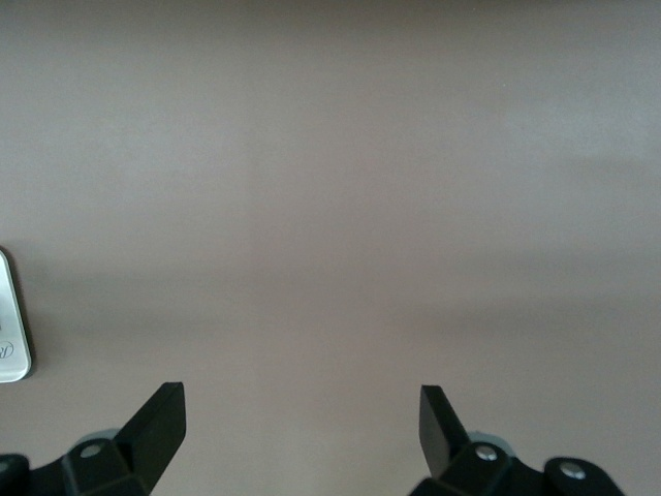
Need depth of point [500, 315] from the camera. (Unit: cm) Answer: Approximately 58.7 cm
What's the distance from my viewpoint to point [609, 372] (cm)? Answer: Approximately 59.6 cm
Compute the depth of point [597, 417] in camera coordinates. (Unit: cm) Answer: Approximately 60.9 cm
In this picture, how far from the camera is point [419, 24] (cm)? Answer: Approximately 52.6 cm
